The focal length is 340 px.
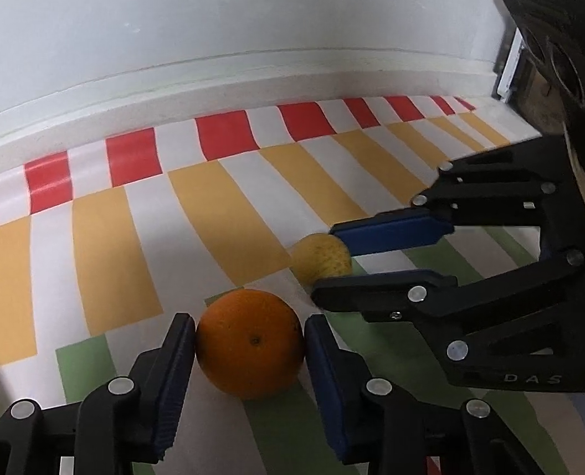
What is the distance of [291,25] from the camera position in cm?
25.1

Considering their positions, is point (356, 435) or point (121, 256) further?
point (121, 256)

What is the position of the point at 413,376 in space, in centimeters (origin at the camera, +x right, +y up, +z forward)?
(5.8, -6.4, 14.3)

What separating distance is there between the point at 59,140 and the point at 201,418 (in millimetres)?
204

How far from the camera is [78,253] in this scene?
0.540ft

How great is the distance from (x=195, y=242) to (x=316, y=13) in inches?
8.93

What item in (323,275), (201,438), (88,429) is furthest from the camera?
(323,275)

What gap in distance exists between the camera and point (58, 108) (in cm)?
18.6

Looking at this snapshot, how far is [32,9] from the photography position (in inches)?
5.13

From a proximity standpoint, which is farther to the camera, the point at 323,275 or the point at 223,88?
the point at 223,88

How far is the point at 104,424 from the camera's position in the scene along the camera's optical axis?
0.057 m

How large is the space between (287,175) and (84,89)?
0.161 metres

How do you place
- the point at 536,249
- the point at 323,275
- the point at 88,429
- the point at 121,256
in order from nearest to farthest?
1. the point at 88,429
2. the point at 323,275
3. the point at 121,256
4. the point at 536,249

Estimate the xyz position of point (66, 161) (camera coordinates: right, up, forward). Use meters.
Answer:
(-0.157, 0.054, 0.196)

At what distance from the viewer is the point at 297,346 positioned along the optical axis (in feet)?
0.379

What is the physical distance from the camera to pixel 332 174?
0.801 feet

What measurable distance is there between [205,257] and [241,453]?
101 mm

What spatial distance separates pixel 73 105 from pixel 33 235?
3.83 inches

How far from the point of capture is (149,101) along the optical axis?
217 millimetres

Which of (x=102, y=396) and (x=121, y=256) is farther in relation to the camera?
(x=121, y=256)

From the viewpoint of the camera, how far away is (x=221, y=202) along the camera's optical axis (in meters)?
0.208

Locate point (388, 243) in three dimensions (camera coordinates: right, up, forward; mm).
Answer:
(45, -3, 156)

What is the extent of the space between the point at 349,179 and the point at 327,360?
17.2 cm
